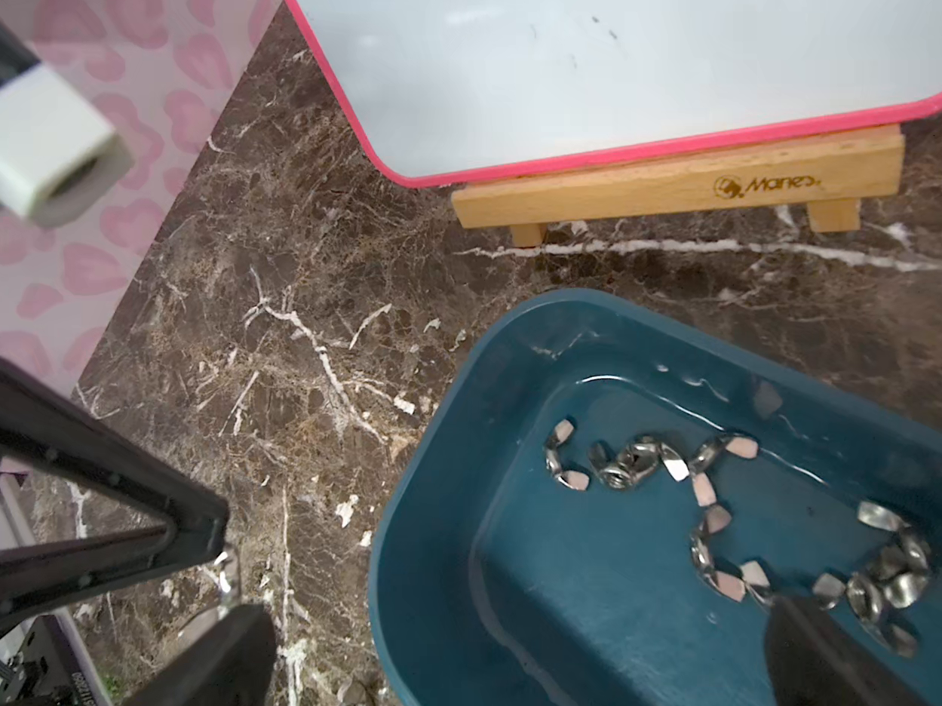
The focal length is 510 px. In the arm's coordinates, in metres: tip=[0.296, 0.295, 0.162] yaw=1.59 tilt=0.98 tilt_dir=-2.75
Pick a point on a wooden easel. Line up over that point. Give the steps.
Wooden easel: at (678, 192)
Going straight down, the gripper lands at: (673, 611)
Error right in the image ≈ 0.031 m
Error up in the image ≈ 0.150 m
Image right, in the arm's axes = (cos(yaw), sin(yaw)) = (cos(1.59), sin(1.59)) = (-0.019, 1.000)
Image up, in the arm's axes = (-sin(yaw), cos(yaw)) = (-1.000, -0.019)
Move = error right × image right + error up × image up = 0.031 × (-0.019, 1.000) + 0.150 × (-1.000, -0.019) = (-0.151, 0.028) m
Goal = tip + move = (0.296, 0.295) + (-0.151, 0.028) = (0.145, 0.323) m
Length of the move = √((-0.151)² + 0.028²) = 0.154 m
Lined up before moving (within 0.02 m)? 0.154 ≥ 0.02, so no
